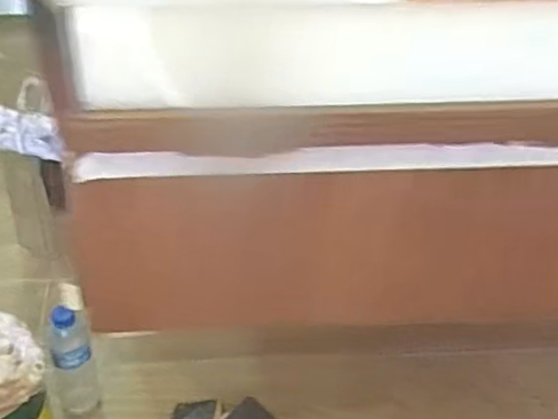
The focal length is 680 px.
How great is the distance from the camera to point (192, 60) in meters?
0.304

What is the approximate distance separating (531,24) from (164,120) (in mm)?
170

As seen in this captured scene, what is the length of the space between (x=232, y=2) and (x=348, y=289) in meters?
0.197

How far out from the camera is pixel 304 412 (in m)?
1.039

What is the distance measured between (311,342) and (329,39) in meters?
0.825

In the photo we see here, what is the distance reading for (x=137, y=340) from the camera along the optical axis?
1.114 meters

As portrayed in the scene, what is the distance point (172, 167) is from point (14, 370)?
60.3cm

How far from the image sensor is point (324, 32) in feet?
0.981

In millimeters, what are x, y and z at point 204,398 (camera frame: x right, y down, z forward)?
(-119, 299, 1063)

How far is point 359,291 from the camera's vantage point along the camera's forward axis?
0.422m

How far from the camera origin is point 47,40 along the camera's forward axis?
0.952ft

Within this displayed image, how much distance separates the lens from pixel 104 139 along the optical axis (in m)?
0.326

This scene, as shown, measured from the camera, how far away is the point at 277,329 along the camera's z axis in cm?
109.3

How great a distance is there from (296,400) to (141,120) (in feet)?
2.645

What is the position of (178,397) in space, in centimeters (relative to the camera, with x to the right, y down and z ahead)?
(-15.8, 29.7, 105.5)

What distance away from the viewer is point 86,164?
0.335 metres

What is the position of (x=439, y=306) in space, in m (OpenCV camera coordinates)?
(0.100, 0.061, 0.445)
